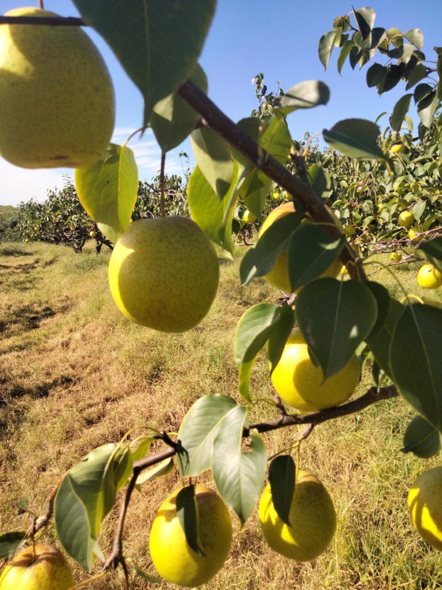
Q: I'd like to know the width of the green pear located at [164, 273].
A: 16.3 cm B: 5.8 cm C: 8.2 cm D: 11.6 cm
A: C
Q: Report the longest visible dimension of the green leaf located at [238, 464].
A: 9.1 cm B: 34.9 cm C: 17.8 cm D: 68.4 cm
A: A
